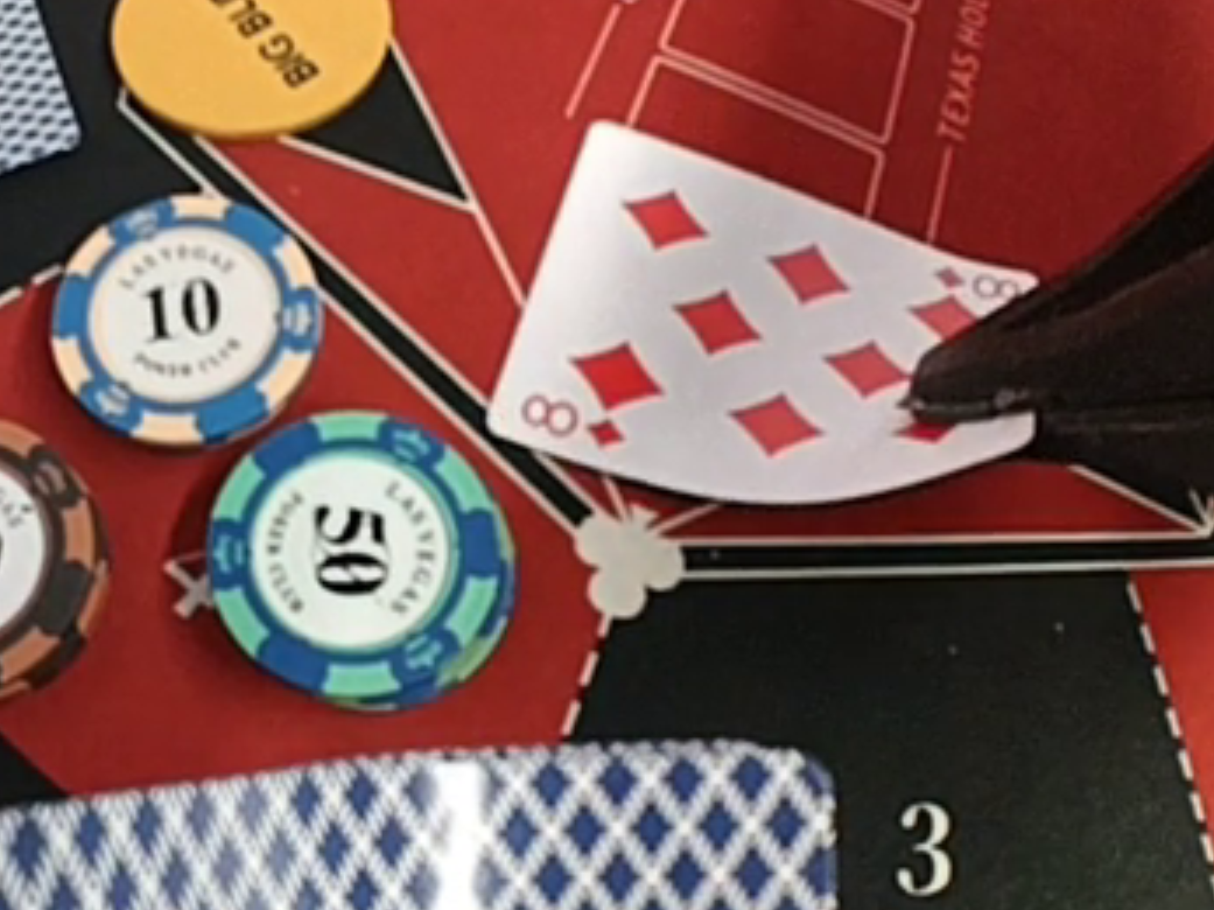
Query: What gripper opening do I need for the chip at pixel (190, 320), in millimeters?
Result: 39 mm, roughly.
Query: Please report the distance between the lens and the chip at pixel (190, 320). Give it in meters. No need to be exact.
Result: It's roughly 0.17 m from the lens.
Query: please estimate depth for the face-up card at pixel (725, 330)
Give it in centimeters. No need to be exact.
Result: The face-up card at pixel (725, 330) sits about 19 cm away.
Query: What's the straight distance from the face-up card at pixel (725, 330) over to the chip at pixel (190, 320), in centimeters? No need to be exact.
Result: approx 8 cm
